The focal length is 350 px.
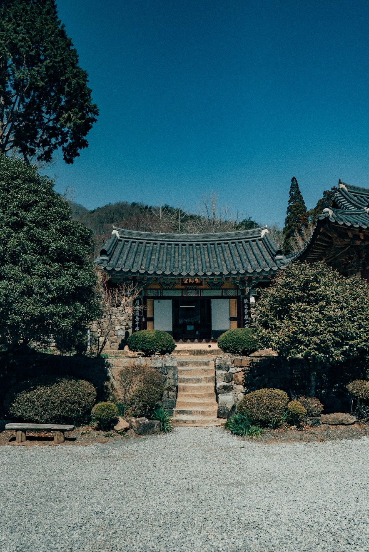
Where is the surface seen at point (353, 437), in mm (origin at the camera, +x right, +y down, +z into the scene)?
(4222, 4046, 8609)

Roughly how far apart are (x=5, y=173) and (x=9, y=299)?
3517 mm

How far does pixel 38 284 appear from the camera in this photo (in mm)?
8664

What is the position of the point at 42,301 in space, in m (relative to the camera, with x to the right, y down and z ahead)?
(-3.53, 0.63, 8.66)

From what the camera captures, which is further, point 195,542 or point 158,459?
point 158,459

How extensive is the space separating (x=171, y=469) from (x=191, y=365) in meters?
5.60

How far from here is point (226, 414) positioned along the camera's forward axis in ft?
33.7

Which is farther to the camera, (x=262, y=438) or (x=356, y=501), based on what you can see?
(x=262, y=438)

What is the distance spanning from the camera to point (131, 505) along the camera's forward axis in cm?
569

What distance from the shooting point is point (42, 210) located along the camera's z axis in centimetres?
957

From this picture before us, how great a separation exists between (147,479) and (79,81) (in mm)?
15485

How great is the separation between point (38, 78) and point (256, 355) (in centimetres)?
1428

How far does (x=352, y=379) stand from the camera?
32.6ft

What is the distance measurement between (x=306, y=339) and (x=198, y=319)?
27.2 ft

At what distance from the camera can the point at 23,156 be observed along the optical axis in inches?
638

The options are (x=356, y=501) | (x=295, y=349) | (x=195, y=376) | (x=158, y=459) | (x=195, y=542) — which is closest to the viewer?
(x=195, y=542)

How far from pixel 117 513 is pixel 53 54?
649 inches

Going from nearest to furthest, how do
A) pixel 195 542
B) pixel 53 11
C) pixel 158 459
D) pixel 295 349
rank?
1. pixel 195 542
2. pixel 158 459
3. pixel 295 349
4. pixel 53 11

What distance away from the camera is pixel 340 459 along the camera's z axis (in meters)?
7.39

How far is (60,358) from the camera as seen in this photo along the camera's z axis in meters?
11.1

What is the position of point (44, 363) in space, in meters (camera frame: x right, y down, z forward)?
(-4.42, 2.78, 11.03)

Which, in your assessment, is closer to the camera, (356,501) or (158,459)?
(356,501)

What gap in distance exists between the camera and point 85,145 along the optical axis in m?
16.9
